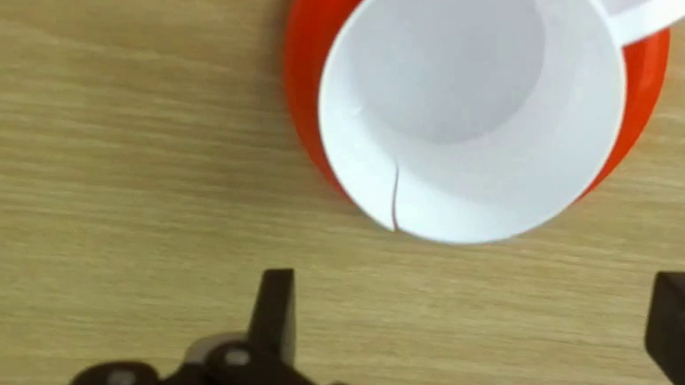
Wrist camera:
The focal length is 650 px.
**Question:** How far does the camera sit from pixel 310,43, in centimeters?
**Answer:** About 23.6 centimeters.

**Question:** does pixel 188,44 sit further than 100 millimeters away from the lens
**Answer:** Yes.

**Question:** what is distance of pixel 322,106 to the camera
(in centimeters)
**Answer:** About 16.6 centimeters.

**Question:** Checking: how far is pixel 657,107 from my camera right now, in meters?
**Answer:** About 0.246 meters.

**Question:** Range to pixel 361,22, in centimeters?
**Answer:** About 15.8 centimeters.

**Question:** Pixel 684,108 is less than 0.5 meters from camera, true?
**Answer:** Yes.

